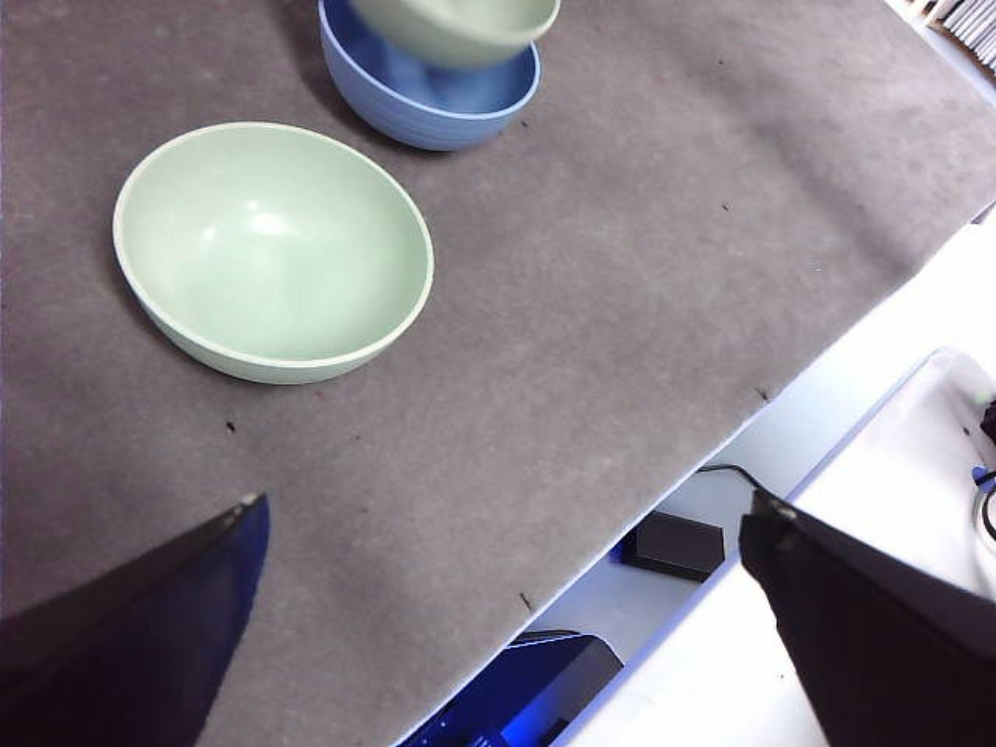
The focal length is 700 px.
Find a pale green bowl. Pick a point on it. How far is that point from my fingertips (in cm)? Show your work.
Where the fingertips would meet: pixel (509, 517), depth ≈ 13.3 cm
Pale green bowl: pixel (271, 248), depth ≈ 37.2 cm
Ahead = object depth - fingertip depth = 37.2 - 13.3 = 23.9 cm
Right of the fingertips ≈ -12.5 cm
Down from the fingertips ≈ -9.3 cm
Total distance = sqrt(ahead^2 + right^2 + down^2) = sqrt(23.9^2 + (-12.5)^2 + (-9.3)^2) = 28.5 cm
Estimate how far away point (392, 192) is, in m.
0.372
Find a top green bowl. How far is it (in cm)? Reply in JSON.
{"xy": [461, 35], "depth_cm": 40.2}
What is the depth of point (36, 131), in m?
0.362
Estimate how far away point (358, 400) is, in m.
0.356
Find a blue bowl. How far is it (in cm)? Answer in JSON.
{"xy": [413, 109], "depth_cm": 40.2}
